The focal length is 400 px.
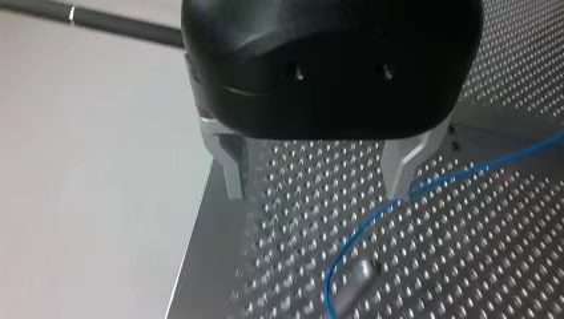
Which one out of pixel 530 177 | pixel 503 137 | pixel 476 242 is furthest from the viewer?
pixel 503 137

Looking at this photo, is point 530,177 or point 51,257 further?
point 530,177

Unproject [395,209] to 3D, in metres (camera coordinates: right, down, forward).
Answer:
(0.116, 0.040, 0.431)

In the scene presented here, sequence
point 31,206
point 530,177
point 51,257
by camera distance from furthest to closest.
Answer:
point 530,177
point 31,206
point 51,257

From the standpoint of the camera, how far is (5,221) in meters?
0.352

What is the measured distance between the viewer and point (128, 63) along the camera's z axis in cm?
54.9

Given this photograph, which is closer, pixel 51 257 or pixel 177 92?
pixel 51 257

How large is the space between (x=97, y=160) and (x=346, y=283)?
0.308 meters

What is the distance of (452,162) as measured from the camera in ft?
1.622

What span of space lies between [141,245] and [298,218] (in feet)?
0.484

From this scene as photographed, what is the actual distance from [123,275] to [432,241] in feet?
0.970

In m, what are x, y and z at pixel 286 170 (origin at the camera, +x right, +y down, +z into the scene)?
(0.000, -0.001, 0.438)

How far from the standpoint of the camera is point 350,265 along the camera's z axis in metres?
0.378

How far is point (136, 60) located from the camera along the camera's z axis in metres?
0.557

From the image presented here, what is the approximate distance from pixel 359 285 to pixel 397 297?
7.07 inches

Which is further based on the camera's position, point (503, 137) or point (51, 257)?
point (503, 137)

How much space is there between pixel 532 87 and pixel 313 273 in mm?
506

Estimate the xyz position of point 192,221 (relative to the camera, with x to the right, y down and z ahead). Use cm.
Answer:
(-8.9, 4.7, 38.3)

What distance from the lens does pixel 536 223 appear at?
1.493 feet

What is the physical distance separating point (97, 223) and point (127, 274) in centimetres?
6.0

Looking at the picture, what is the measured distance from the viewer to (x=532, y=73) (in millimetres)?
663

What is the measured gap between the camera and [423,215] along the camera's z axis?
0.437 metres

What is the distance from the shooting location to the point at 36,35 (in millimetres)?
554
